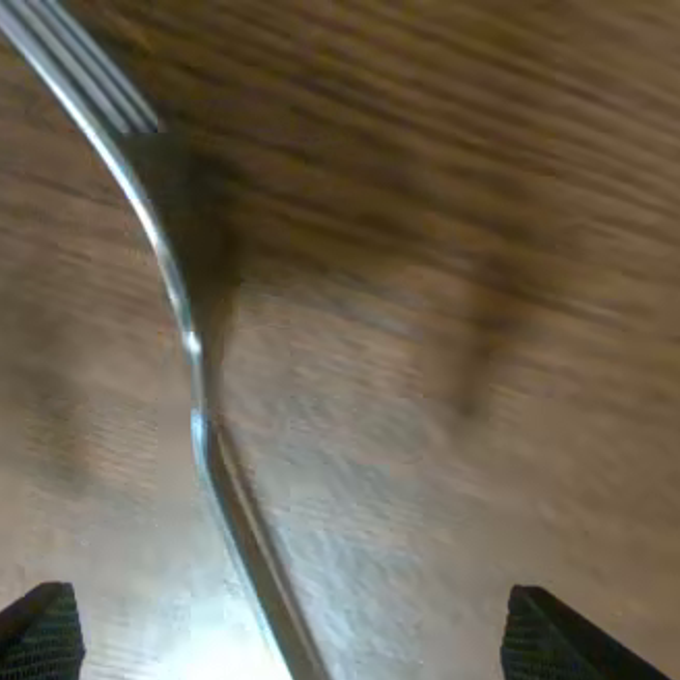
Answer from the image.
At which pixel can you see the loose metal fork, and how far away, in cm? Answer 'skip' if you can't see it.
Answer: x=179, y=312, 10.7 centimetres
